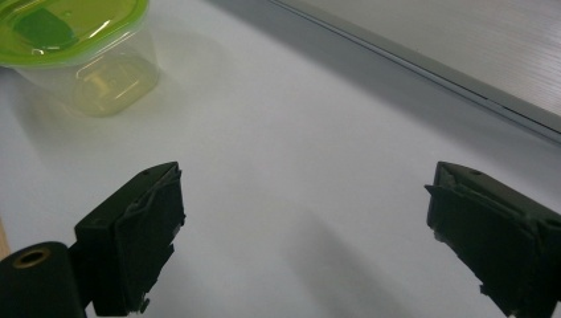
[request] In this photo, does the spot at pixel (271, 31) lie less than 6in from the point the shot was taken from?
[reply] no
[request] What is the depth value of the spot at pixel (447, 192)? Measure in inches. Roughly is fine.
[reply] approximately 3in
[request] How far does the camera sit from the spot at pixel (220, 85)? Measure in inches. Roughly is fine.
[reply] approximately 9in
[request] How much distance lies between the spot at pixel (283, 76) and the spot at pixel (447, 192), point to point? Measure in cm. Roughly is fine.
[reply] approximately 16cm
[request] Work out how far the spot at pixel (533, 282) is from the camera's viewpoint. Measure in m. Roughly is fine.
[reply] approximately 0.06m
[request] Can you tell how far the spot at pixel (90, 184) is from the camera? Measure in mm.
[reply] approximately 182mm
